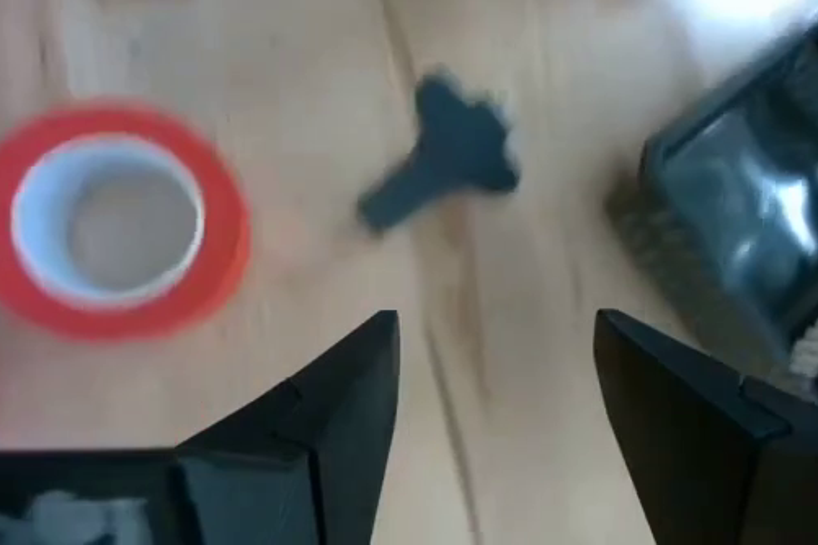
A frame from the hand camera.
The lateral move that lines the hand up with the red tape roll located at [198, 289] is 77 mm left.
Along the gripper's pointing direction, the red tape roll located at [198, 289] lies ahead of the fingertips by 27 mm.
